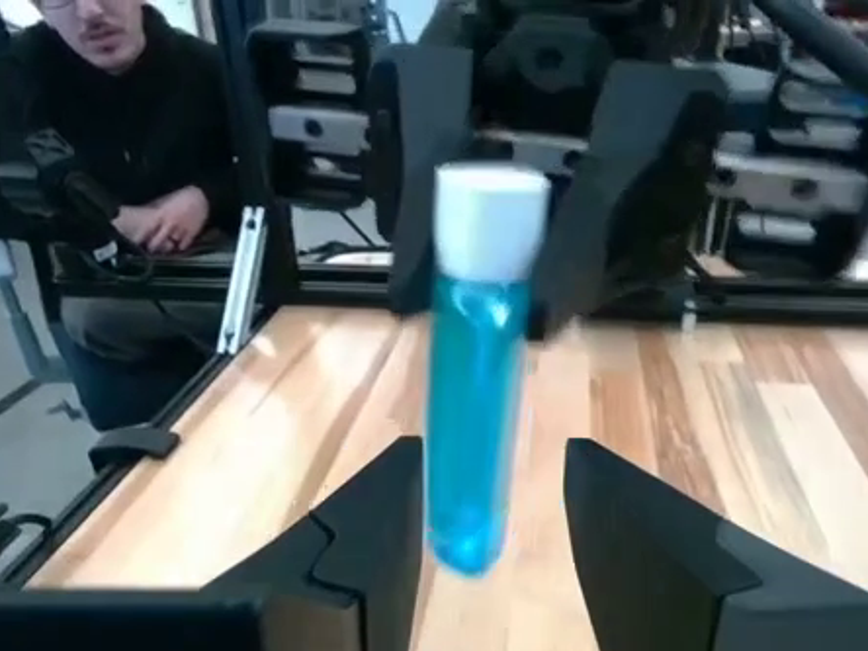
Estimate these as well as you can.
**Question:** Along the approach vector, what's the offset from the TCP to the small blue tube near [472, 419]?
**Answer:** Roughly 25 mm

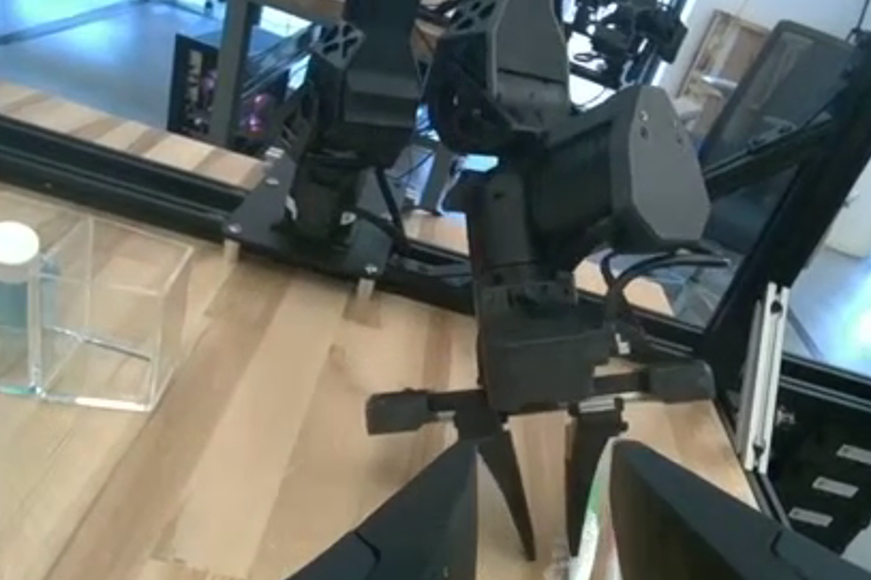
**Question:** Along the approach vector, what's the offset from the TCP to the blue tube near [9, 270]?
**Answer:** Roughly 217 mm

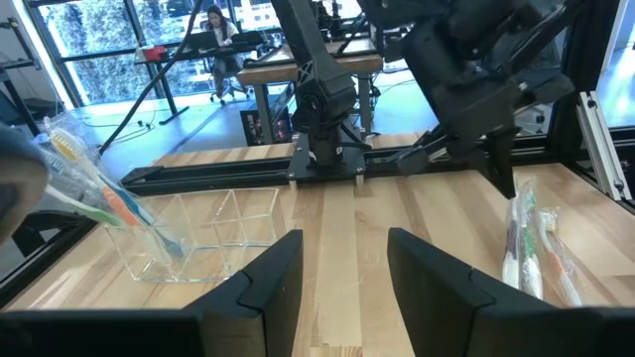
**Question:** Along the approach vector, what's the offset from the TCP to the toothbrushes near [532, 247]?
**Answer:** Roughly 197 mm

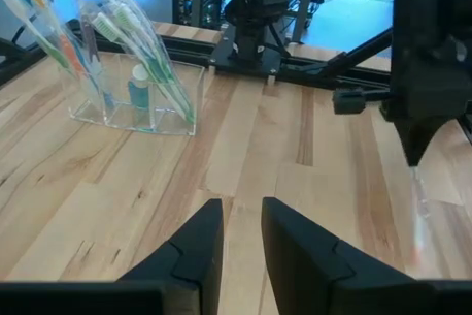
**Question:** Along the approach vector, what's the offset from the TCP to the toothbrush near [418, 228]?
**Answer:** Roughly 214 mm

